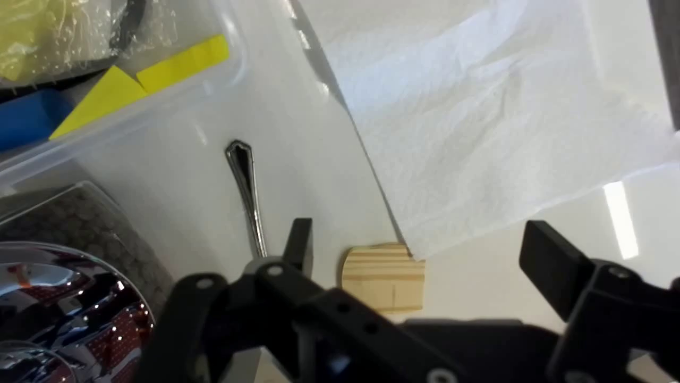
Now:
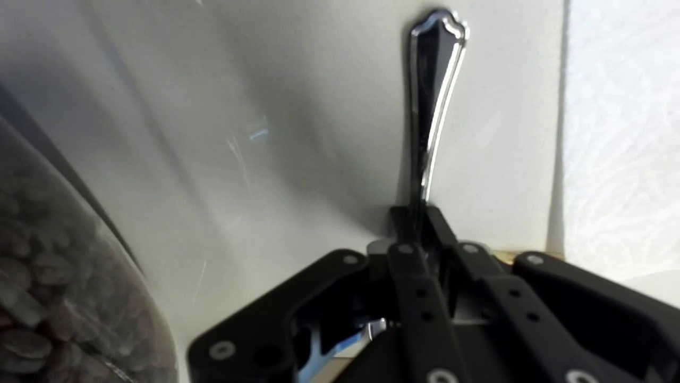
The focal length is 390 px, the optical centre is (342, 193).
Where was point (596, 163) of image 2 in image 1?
[399, 185]
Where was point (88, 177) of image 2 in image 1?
[145, 232]
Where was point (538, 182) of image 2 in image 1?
[374, 200]
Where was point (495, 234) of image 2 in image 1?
[364, 233]
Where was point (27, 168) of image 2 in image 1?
[126, 218]
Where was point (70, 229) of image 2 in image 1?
[144, 243]
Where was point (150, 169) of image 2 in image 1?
[176, 223]
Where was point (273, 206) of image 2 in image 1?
[242, 235]
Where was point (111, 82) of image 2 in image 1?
[158, 181]
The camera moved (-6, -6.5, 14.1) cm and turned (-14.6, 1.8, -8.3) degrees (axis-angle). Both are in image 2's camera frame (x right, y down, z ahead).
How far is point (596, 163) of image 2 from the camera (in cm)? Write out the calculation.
Match in image 1: (399, 185)
Lens distortion: small
Corrected for the turn = (399, 185) rotated by (14.6, -1.8, 8.3) degrees = (396, 91)
Parallax in x = 396 - 596 = -200 px
Pixels from centre = 396 - 342 = 54 px
Depth = (focal length × move right - pixels from centre × move ahead) / parallax = (390 × (-6) - 54 × 14.1) / (-200) = (-2340 - 761.4) / (-200) = -3101.4 / (-200) = 15.5 cm
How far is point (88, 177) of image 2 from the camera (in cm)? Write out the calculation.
Match in image 1: (145, 232)
Lens distortion: small
Corrected for the turn = (145, 232) rotated by (14.6, -1.8, 8.3) degrees = (130, 101)
Parallax in y = 101 - 177 = -76 px
Pixels from centre = 101 - 193 = -92 px
Depth = (focal length × move down - pixels from centre × move ahead) / parallax = (390 × (-6.5) - (-92) × 14.1) / (-76) = (-2535 - (-1297.2)) / (-76) = -1237.8 / (-76) = 16.3 cm
